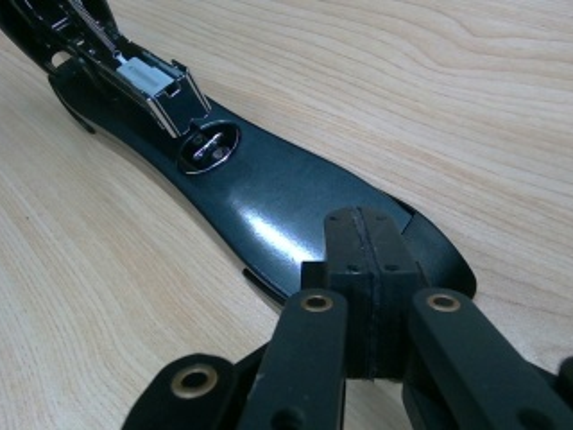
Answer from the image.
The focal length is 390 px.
Has the spot at pixel (407,129) got more than 20 cm of space between it and the camera?
No
The spot at pixel (253,85) farther than the spot at pixel (104,230) by? Round it.
3 cm
Check which of the spot at pixel (394,103) and the spot at pixel (0,119) is farther from the camera.
The spot at pixel (0,119)
